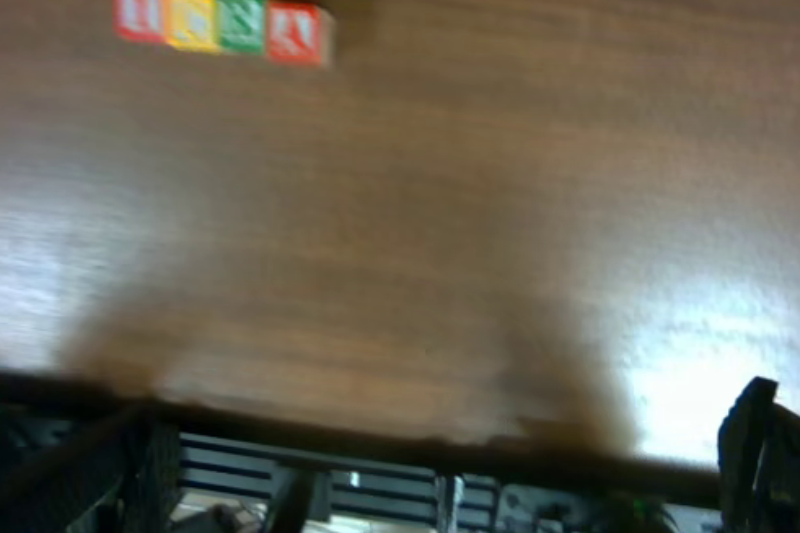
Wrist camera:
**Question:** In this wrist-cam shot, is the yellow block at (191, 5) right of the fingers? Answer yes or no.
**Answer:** No.

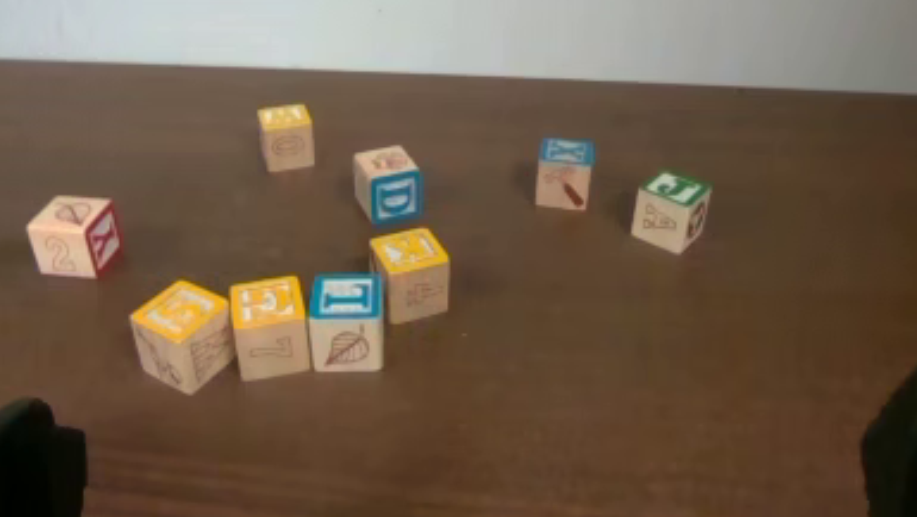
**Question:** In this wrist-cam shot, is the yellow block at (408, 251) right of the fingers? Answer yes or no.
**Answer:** No.

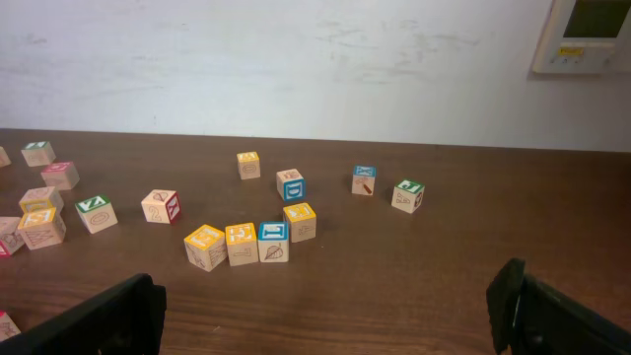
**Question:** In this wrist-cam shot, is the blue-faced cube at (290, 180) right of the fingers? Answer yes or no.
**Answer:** No.

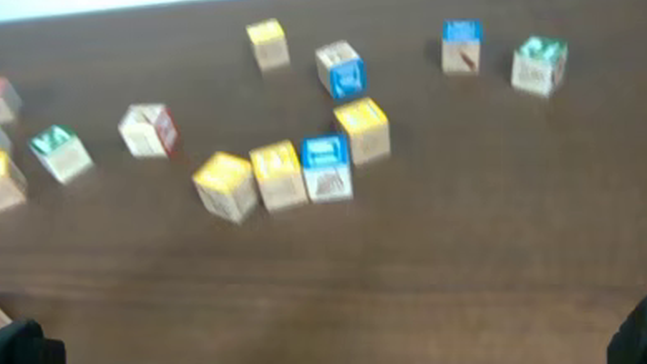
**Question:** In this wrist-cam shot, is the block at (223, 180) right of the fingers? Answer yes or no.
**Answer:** No.

